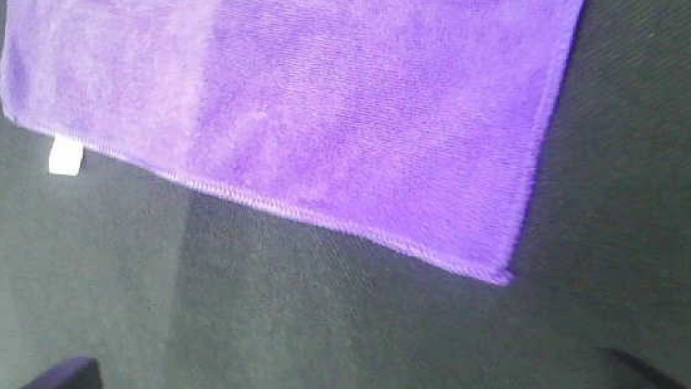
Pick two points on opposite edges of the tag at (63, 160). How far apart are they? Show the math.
Actual size ~ 2.2 cm
Edges: (61, 174), (69, 138)
Size in the image = sqrt((69 - 61)**2 + (174 - 138)**2) = 37 px
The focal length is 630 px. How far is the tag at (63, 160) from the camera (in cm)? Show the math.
Distance = focal length * actual size / size in the image = 630 * 2.2 / 37 = 37.5 cm
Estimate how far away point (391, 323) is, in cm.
25.7
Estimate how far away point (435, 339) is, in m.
0.248
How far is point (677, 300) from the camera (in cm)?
20.2
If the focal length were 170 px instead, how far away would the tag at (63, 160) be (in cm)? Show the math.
Distance = focal length * actual size / size in the image = 170 * 2.2 / 37 = 10.1 cm
